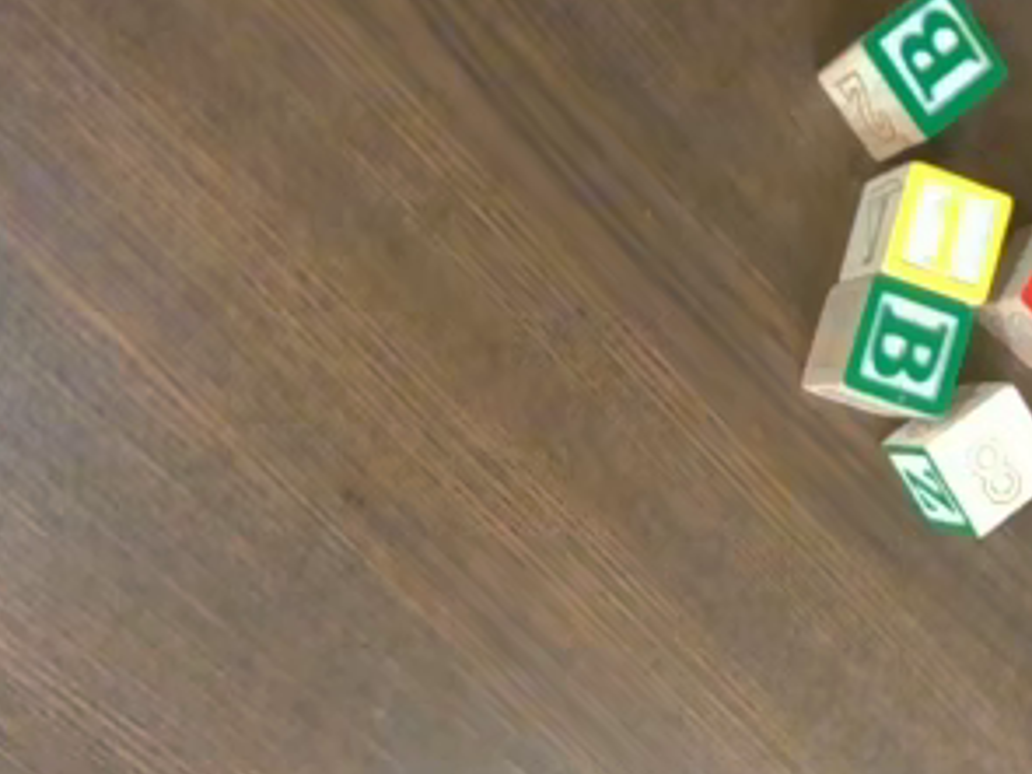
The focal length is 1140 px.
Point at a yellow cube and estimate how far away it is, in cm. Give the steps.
Location: (932, 215)
Edge pixels: (858, 217), (997, 253)
Size in pixels = √((997 - 858)² + (253 - 217)²) = 144 px
Real size ≈ 3.7 cm
Distance = focal length · real size / size in pixels = 1140 · 3.7 / 144 = 29.3 cm
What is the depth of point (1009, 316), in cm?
30.8
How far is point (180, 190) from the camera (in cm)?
27.5
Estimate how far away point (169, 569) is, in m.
0.282
